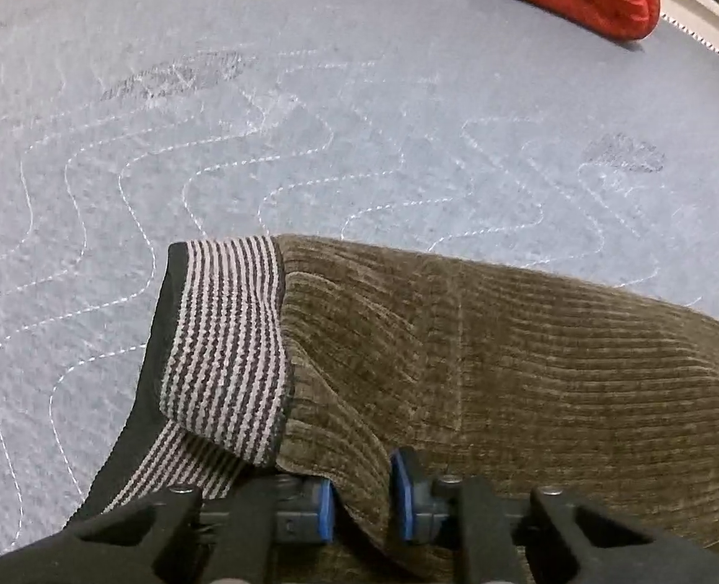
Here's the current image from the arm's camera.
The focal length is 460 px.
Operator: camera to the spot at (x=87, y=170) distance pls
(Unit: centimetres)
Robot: 27 cm.
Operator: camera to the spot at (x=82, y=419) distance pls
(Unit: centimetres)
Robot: 19 cm.
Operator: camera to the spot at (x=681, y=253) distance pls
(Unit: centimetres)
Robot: 31 cm.
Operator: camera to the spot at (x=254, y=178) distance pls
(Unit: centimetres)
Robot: 28 cm.
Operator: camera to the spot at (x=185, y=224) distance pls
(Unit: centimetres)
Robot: 26 cm.
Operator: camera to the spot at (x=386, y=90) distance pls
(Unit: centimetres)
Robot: 36 cm.
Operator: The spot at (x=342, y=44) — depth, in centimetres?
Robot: 40 cm.
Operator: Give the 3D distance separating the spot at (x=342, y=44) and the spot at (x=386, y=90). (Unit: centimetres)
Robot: 9 cm.
